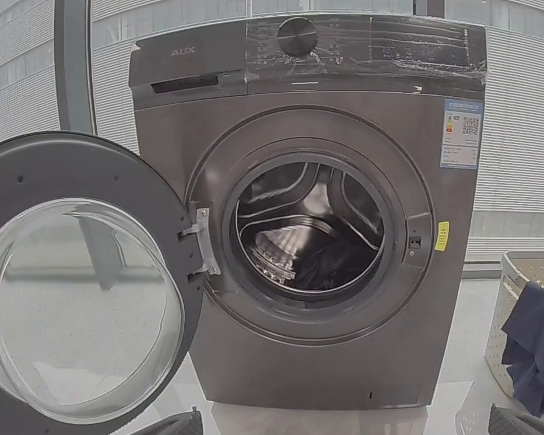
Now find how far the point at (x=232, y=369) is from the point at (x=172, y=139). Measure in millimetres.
around 507 millimeters

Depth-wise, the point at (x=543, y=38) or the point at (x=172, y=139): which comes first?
the point at (x=172, y=139)

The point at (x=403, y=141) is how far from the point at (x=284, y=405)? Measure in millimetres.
around 655 millimeters

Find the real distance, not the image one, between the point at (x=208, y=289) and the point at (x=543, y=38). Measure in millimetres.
around 1598 millimeters

